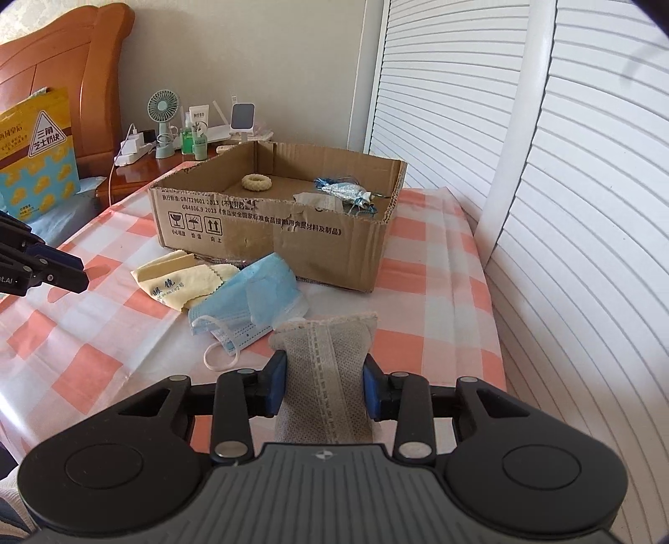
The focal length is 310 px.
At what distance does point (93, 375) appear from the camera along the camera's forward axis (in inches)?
7.68

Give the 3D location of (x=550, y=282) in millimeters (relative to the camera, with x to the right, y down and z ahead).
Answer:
(264, -5, 293)

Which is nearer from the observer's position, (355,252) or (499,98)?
(355,252)

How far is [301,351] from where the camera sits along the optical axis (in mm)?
131

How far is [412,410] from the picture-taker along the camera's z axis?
74 millimetres

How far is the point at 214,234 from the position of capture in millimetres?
301

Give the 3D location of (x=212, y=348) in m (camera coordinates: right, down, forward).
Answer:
(-0.088, 0.049, 0.235)

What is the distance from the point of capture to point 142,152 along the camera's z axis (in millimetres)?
793

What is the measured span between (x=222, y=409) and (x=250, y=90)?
3.637 ft

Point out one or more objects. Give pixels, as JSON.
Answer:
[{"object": "grey mesh pouch", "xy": [326, 376]}, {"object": "wooden headboard", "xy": [62, 84]}, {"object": "yellow bag", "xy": [37, 154]}]

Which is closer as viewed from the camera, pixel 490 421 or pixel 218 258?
pixel 490 421

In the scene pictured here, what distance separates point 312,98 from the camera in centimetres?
95.3

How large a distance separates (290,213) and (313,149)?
25.7cm

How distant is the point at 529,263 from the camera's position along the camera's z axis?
12.95 inches

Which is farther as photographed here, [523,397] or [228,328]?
[523,397]

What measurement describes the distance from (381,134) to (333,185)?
61.5cm

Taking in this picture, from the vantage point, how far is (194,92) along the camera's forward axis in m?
0.858

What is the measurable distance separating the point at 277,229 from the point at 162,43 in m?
1.022
